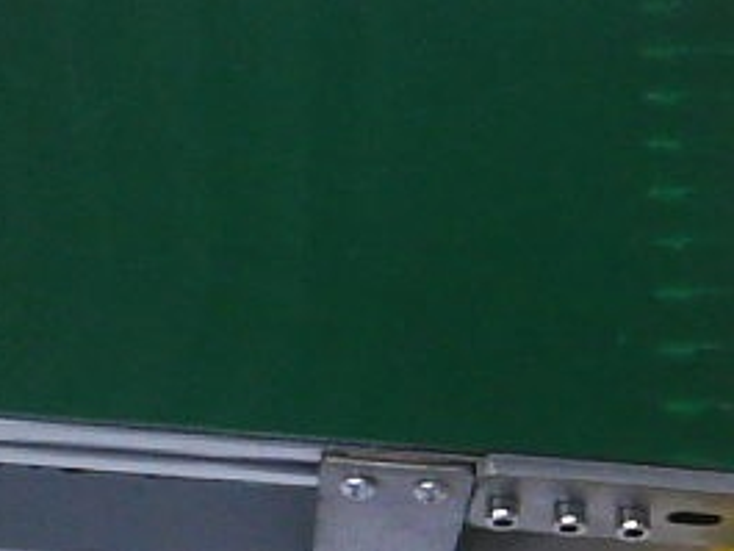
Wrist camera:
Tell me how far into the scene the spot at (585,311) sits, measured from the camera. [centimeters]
approx. 30.4 cm

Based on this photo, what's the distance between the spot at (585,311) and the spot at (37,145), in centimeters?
approx. 13.0 cm

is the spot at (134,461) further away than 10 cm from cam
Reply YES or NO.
YES

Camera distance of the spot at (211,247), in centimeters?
approx. 30.6 cm

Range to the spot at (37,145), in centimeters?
approx. 31.7 cm

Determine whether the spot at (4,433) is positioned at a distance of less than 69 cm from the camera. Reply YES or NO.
YES

